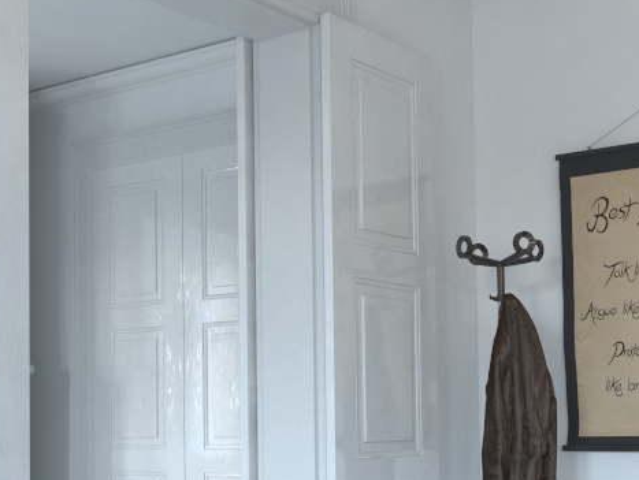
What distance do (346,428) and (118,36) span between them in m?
2.61

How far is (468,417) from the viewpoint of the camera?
478 cm

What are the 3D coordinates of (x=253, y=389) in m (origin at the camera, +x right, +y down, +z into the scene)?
(-0.22, 0.51, 4.13)

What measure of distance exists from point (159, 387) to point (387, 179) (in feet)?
7.08

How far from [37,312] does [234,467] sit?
1.65 m

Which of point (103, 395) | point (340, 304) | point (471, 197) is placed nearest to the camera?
point (340, 304)

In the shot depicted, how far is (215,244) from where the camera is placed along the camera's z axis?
5.81 m

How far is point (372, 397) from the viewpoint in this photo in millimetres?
4071

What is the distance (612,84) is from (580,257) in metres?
0.66

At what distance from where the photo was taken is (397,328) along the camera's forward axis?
13.9 feet

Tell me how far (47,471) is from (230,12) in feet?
11.0

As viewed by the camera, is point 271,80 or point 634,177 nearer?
point 271,80

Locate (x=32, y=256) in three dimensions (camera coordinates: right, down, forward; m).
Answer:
(-1.58, 0.09, 6.65)

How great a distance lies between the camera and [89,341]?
6236 millimetres

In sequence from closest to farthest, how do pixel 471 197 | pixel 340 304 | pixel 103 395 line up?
1. pixel 340 304
2. pixel 471 197
3. pixel 103 395

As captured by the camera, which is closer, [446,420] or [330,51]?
[330,51]

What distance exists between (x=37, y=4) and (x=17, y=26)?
8.00ft

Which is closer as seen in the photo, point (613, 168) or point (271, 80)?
point (271, 80)

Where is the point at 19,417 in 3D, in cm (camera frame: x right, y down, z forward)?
(-71, 42, 283)

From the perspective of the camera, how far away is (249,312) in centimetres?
415

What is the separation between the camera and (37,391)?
6.51 m

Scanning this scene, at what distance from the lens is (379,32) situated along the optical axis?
4493 mm

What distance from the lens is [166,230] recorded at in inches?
237
